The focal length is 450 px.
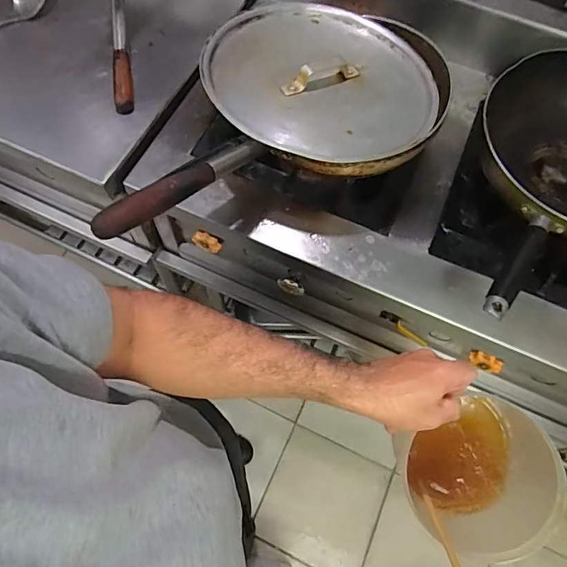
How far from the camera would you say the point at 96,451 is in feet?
0.810

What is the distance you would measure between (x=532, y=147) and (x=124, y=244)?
0.710 meters

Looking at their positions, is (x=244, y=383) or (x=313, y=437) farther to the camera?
(x=313, y=437)

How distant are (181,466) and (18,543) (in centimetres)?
16.9

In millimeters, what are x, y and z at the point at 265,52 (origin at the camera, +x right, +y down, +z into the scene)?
(-24, -312, 596)

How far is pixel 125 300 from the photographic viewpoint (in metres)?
0.354

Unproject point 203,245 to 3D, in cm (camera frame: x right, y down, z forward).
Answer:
(-13.2, -6.3, 73.6)

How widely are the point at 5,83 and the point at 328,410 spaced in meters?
1.083

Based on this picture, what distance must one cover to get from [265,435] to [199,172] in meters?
0.983

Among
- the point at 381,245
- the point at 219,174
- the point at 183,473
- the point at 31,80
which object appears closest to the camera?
the point at 183,473

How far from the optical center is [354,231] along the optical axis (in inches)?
24.41

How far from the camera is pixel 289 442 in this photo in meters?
1.284

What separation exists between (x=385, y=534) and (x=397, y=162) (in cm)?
103.9

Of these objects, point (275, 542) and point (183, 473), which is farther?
point (275, 542)

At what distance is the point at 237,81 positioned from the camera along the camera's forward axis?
0.565m

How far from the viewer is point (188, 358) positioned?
36.3 centimetres

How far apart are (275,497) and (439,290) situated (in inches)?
34.63

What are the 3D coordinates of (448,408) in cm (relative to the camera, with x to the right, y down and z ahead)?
(14.6, 11.0, 40.1)

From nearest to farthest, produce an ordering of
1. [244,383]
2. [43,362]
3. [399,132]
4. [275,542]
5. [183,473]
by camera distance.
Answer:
[43,362], [183,473], [244,383], [399,132], [275,542]

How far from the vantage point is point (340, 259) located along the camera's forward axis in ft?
1.960

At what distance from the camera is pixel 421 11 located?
704mm

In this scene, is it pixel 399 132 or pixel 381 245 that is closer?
pixel 399 132

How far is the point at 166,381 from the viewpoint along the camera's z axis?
373 mm
